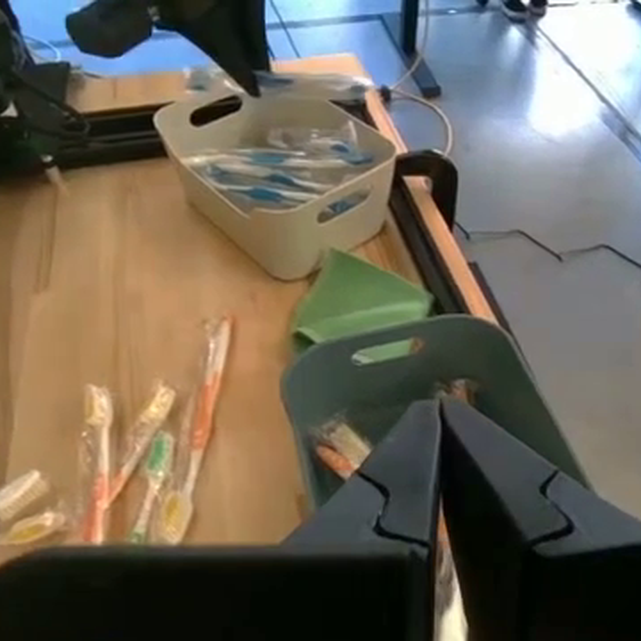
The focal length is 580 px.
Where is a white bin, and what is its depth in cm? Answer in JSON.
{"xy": [285, 239], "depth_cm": 45.2}
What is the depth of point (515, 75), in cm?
250.2
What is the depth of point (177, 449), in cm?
38.4
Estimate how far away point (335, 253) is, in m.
0.481
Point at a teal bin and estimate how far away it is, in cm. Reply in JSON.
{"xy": [340, 389], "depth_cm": 37.2}
